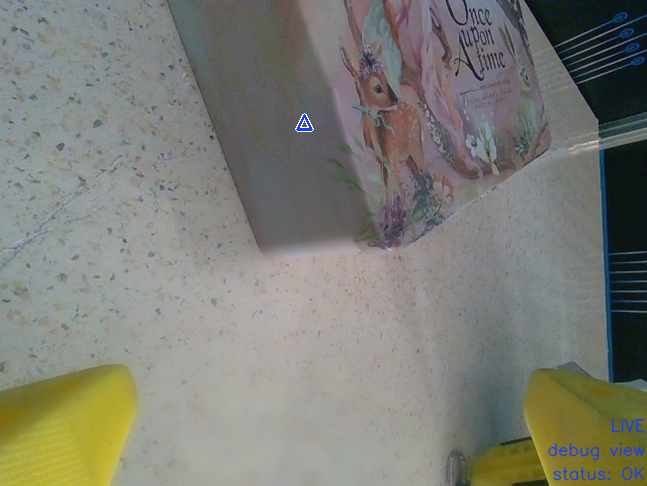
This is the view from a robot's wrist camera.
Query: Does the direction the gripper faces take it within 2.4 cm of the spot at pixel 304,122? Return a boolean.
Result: False
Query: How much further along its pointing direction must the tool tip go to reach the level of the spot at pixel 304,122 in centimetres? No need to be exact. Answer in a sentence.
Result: In the pointing direction, the distance still to close between the jaws and the spot at pixel 304,122 is 10 cm.
